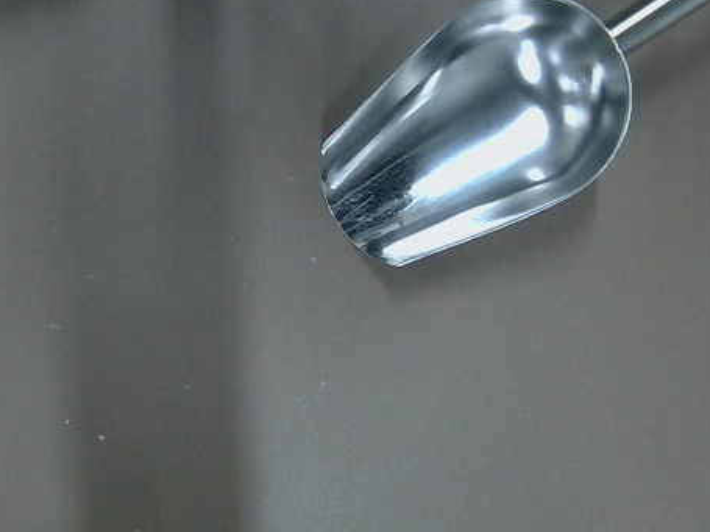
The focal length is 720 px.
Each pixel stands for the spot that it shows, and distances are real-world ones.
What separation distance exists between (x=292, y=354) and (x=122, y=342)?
0.088 metres

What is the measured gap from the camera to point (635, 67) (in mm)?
370

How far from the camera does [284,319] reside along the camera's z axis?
36.8 centimetres

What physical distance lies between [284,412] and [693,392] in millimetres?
208

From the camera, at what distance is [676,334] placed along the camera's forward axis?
374 mm

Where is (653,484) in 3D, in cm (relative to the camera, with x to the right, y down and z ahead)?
(15.2, 11.2, 37.6)

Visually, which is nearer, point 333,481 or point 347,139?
point 347,139

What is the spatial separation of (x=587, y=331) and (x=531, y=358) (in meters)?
0.031

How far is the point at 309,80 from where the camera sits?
0.366 m

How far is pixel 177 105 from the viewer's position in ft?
1.194

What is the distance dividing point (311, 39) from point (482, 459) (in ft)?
0.759

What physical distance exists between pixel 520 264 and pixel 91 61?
0.793 ft

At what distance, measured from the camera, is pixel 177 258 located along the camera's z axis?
36.6 centimetres

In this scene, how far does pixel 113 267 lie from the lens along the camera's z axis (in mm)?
365

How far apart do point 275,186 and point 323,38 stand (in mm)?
79

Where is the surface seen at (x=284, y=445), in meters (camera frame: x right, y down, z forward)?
(-0.036, 0.093, 0.370)

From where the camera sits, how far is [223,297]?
1.205 ft

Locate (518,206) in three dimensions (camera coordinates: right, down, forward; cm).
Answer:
(7.6, -2.8, 34.0)

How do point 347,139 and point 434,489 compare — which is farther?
point 434,489

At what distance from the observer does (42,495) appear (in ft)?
1.205
